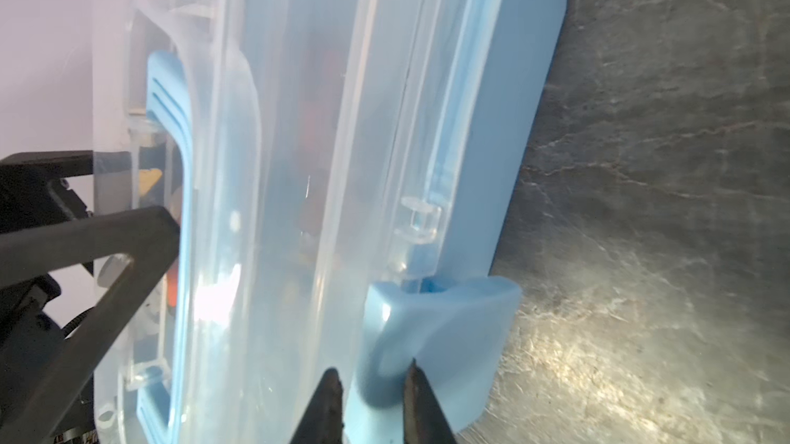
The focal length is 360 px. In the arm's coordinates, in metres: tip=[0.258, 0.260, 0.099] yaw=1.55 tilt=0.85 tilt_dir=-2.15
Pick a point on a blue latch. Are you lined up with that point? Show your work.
Blue latch: at (446, 343)
Going straight down, the gripper lands at: (369, 393)
Error right in the image: about 0.014 m
Error up in the image: about 0.013 m
Image right, in the arm's axes = (cos(yaw), sin(yaw)) = (cos(1.55), sin(1.55)) = (0.021, 1.000)
Image up, in the arm's axes = (-sin(yaw), cos(yaw)) = (-1.000, 0.021)
Move = error right * image right + error up * image up = 0.014 * (0.021, 1.000) + 0.013 * (-1.000, 0.021) = (-0.013, 0.014) m
Goal = tip + move = (0.258, 0.260) + (-0.013, 0.014) = (0.245, 0.274) m
Distance to move = sqrt((-0.013)^2 + 0.014^2) = 0.019 m
Lined up (within 0.02 m)? 0.019 < 0.02, so yes
